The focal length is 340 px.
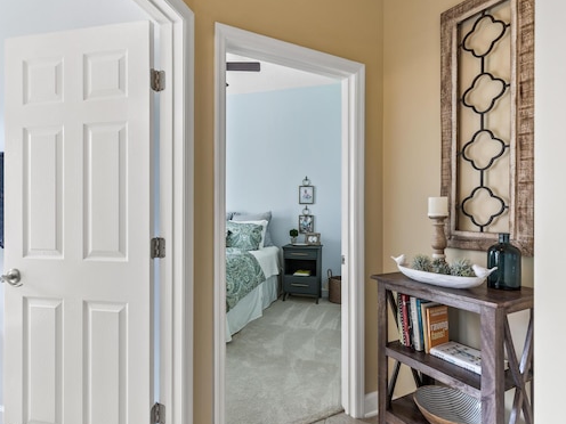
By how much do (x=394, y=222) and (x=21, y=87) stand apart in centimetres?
213

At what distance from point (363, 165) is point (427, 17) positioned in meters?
0.88

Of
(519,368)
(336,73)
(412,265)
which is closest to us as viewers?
(519,368)

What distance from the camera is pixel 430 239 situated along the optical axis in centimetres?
190

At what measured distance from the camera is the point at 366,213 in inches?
83.6

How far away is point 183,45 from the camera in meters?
1.45

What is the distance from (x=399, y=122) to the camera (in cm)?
208

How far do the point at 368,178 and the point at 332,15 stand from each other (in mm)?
986

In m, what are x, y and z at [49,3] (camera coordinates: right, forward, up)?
(-1.26, 1.73, 1.12)

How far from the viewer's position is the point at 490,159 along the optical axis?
1.65 metres

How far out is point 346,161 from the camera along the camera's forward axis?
6.93 ft

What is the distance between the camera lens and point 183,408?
4.83 ft

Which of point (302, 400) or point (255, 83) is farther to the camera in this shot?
point (255, 83)

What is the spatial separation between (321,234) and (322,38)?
334cm

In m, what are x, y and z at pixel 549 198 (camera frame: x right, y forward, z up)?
(0.45, 0.59, 0.02)

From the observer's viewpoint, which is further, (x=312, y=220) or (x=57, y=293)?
(x=312, y=220)

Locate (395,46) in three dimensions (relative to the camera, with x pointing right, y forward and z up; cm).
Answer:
(68, 209, 102)

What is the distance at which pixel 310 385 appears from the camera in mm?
2441

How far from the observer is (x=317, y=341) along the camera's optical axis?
10.8 ft

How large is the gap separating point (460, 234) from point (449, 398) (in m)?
0.81

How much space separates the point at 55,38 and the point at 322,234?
400 cm

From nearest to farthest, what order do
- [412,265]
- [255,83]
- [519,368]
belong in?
1. [519,368]
2. [412,265]
3. [255,83]

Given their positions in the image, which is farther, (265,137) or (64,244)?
(265,137)
